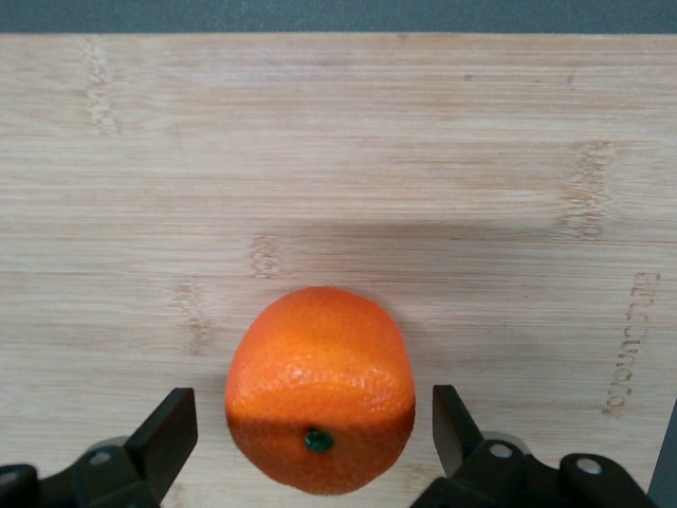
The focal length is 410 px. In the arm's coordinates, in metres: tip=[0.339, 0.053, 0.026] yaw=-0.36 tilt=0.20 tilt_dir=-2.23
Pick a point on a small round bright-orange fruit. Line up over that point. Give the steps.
Small round bright-orange fruit: pixel (319, 401)
Where the gripper would land: (315, 413)
Offset right in the picture: about 0.007 m
Offset up in the picture: about 0.030 m
Picture right, in the arm's axes = (cos(yaw), sin(yaw)) = (cos(-0.36), sin(-0.36)) = (0.936, -0.352)
Picture up, in the arm's axes = (-sin(yaw), cos(yaw)) = (0.352, 0.936)
Move = offset right * picture right + offset up * picture up = 0.007 * (0.936, -0.352) + 0.030 * (0.352, 0.936) = (0.017, 0.026) m
Goal = tip + move = (0.339, 0.053) + (0.017, 0.026) = (0.356, 0.079) m
Distance to move = sqrt(0.017^2 + 0.026^2) = 0.031 m
Already lined up (within 0.02 m)? 0.031 >= 0.02, so no
